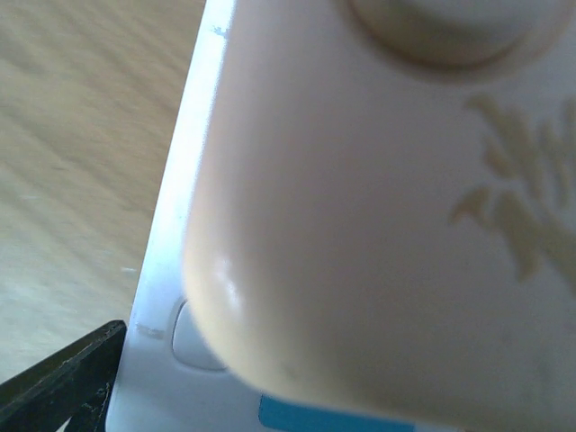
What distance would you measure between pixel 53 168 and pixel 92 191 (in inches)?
0.56

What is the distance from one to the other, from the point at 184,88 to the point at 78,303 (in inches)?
2.89

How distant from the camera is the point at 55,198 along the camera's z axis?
0.108 meters

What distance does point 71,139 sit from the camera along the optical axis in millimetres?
110

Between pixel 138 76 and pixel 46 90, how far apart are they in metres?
0.029

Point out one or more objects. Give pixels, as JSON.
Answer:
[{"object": "cream panel", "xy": [378, 226]}]

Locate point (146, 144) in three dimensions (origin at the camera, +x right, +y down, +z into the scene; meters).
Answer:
(-0.045, -0.023, 0.110)

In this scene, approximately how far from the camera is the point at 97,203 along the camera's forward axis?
10.9cm

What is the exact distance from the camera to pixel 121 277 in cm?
10.7

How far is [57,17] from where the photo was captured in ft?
0.370

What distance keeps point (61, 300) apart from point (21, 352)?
19 mm

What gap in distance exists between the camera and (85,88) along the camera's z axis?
111 millimetres

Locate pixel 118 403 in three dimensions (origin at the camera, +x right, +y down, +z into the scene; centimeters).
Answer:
(-3.9, 4.3, 8.0)

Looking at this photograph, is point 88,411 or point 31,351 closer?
point 88,411

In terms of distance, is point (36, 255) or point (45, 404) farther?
point (36, 255)

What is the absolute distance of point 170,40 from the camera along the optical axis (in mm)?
113

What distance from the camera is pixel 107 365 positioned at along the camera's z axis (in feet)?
0.270
